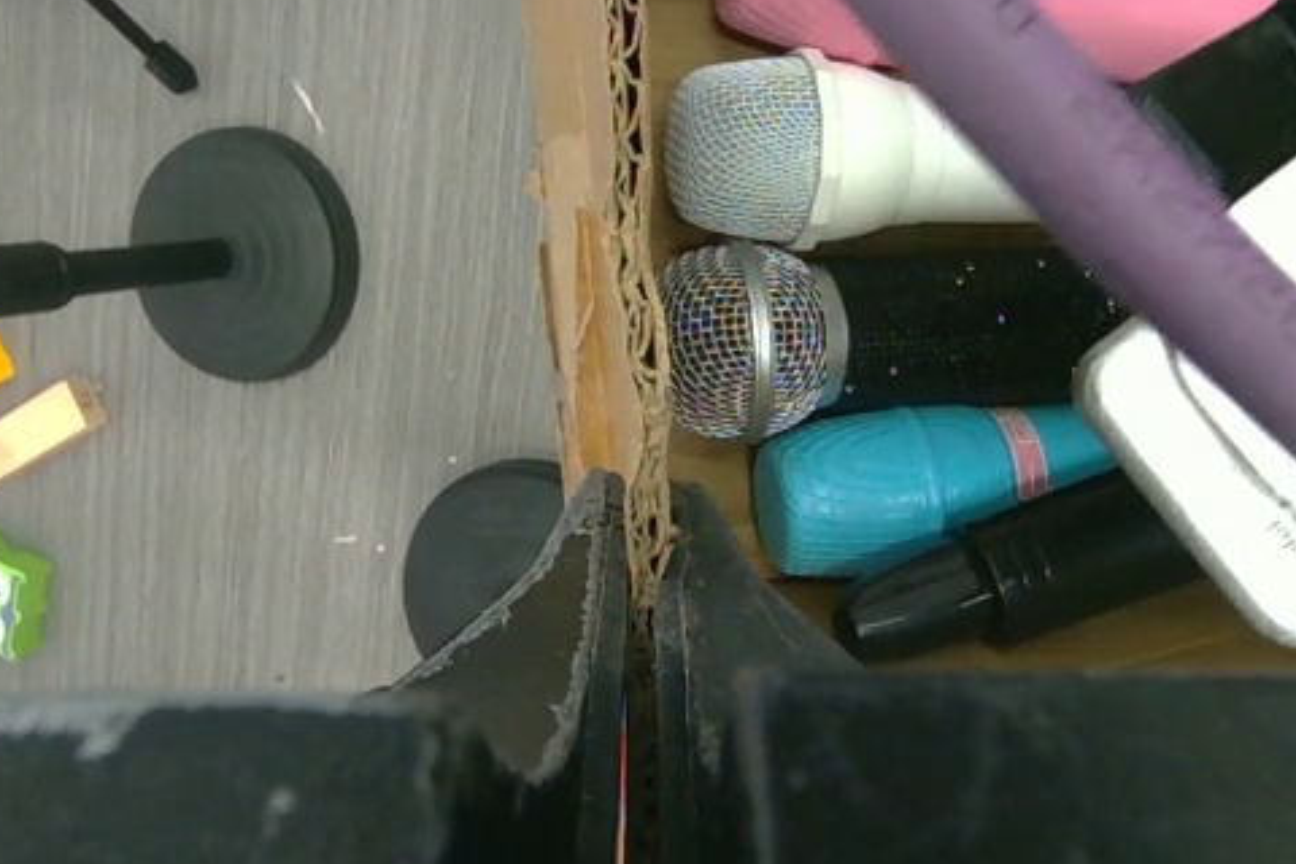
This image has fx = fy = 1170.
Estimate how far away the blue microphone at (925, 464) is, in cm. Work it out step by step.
True size ≈ 3.3 cm
Opposite edges: (907, 408), (949, 533)
Size in the image = sqrt((949 - 907)^2 + (533 - 408)^2) = 132 px
Distance from the camera = focal length * true size / size in the image = 1170 * 3.3 / 132 = 29.2 cm
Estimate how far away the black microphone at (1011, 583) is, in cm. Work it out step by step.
True size ≈ 2.9 cm
Opposite edges: (989, 518), (1030, 635)
Size in the image = sqrt((1030 - 989)^2 + (635 - 518)^2) = 124 px
Distance from the camera = focal length * true size / size in the image = 1170 * 2.9 / 124 = 27.4 cm
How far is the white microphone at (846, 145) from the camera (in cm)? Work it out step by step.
True size ≈ 4.2 cm
Opposite edges: (836, 62), (857, 236)
Size in the image = sqrt((857 - 836)^2 + (236 - 62)^2) = 175 px
Distance from the camera = focal length * true size / size in the image = 1170 * 4.2 / 175 = 28.1 cm
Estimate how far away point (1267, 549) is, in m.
0.125
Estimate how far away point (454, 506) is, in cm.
48.2
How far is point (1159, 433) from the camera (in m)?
0.127
